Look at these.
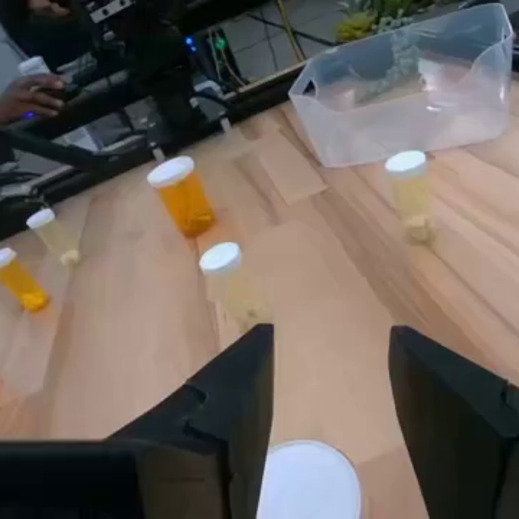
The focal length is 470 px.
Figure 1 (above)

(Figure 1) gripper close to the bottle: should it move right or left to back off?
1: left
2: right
1: left
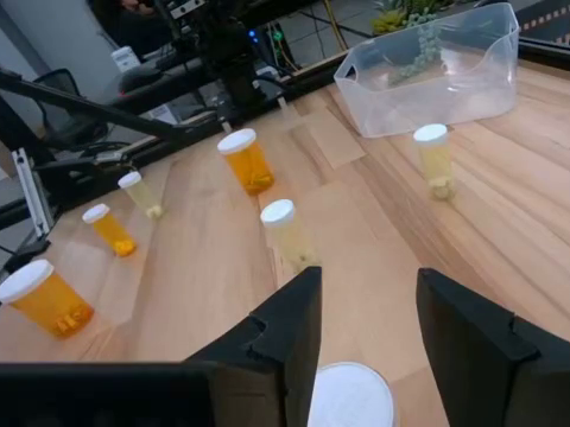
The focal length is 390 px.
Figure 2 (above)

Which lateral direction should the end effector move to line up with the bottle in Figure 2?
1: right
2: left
1: right
